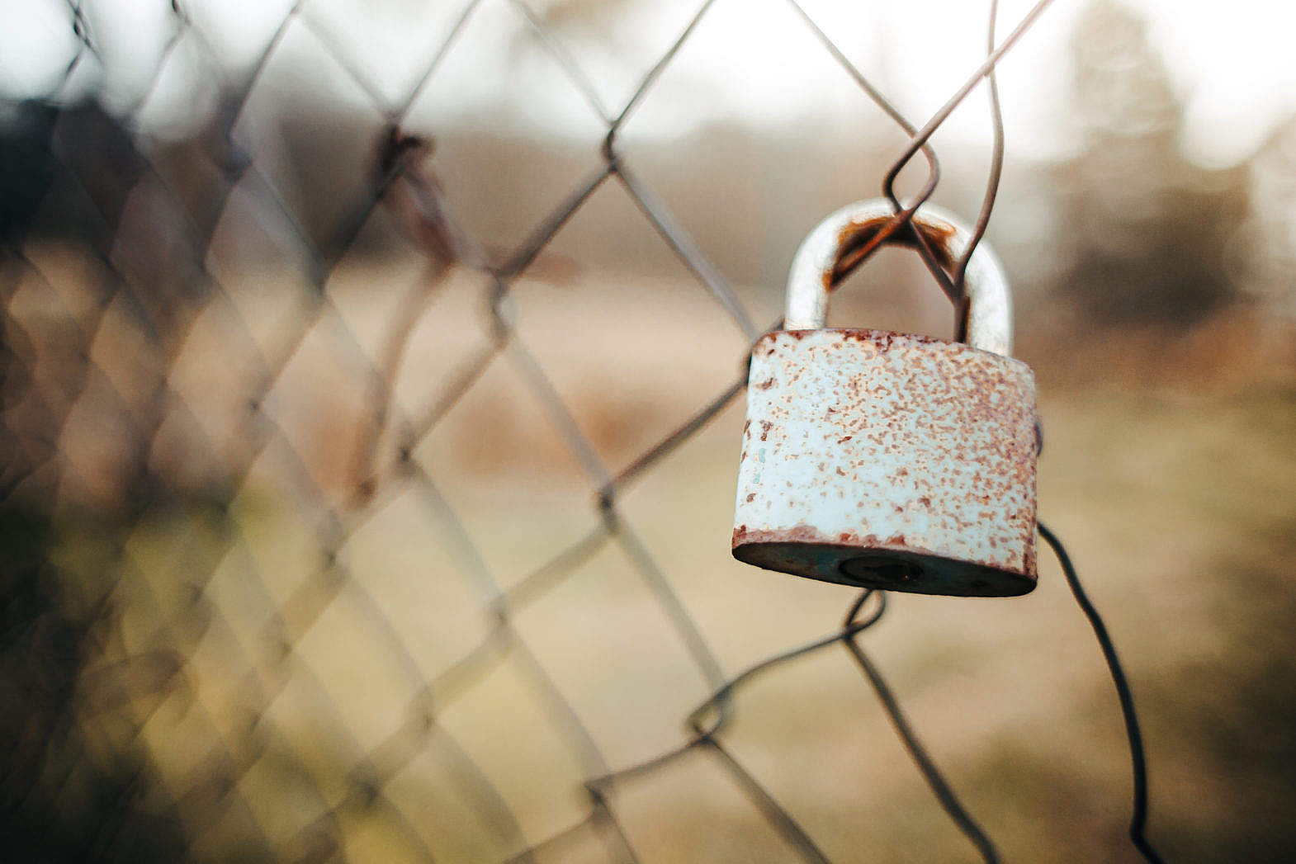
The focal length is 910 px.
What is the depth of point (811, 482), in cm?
13.9
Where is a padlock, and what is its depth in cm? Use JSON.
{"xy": [889, 434], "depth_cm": 13.8}
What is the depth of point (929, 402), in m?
0.138
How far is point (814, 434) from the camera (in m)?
0.141
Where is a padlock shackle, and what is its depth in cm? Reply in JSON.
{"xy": [946, 250], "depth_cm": 16.3}
